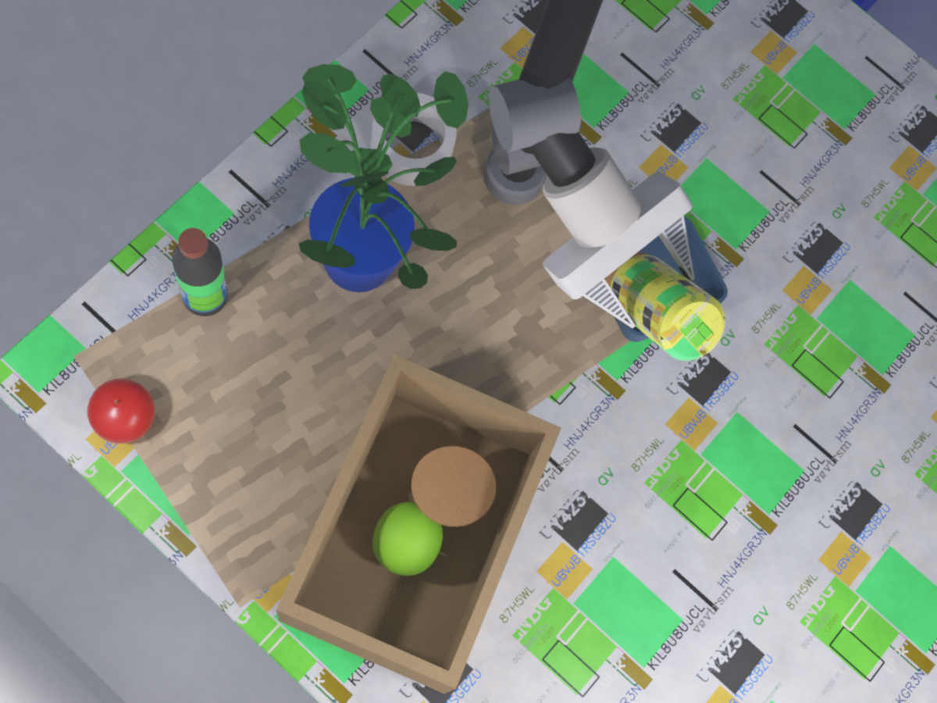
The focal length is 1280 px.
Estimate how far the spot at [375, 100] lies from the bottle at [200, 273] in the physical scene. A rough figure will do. 1 ft.
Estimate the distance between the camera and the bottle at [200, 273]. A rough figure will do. 5 ft.
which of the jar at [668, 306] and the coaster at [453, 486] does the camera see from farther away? The coaster.
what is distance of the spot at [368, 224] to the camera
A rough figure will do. 5 ft.
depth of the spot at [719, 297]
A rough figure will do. 5 ft.
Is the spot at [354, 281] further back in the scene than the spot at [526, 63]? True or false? True.
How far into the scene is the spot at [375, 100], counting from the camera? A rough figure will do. 5 ft.
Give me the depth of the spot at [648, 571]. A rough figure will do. 5 ft.
